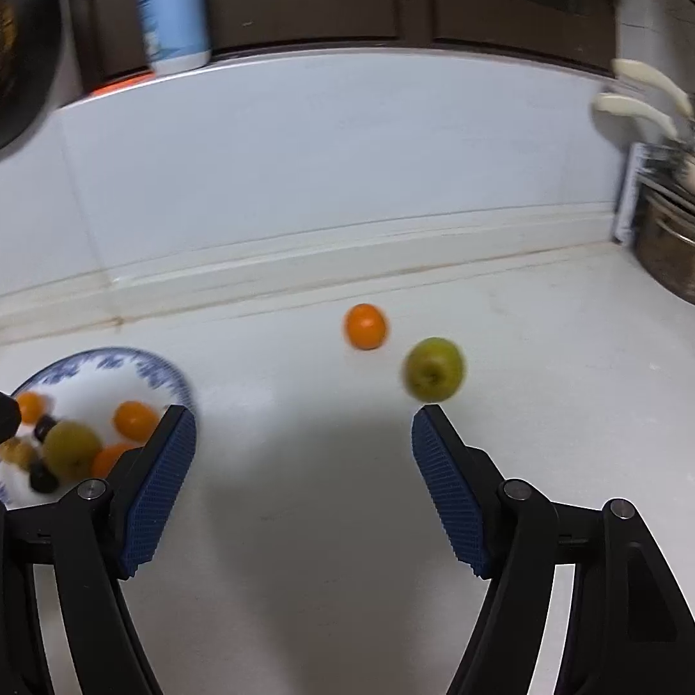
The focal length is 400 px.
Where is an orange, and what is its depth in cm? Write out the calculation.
Location: (363, 323)
Edge pixels: (366, 304), (366, 350)
Apparent span = 350 - 304 = 46 px
True span: about 4.0 cm
Distance from the camera = focal length * true span / apparent span = 400 * 4.0 / 46 = 34.8 cm
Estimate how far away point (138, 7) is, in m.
0.301
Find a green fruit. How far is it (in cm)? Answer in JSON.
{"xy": [434, 367], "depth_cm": 27.5}
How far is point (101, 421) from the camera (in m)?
0.297
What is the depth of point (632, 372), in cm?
27.8
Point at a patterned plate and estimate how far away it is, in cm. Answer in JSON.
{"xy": [86, 384], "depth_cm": 33.3}
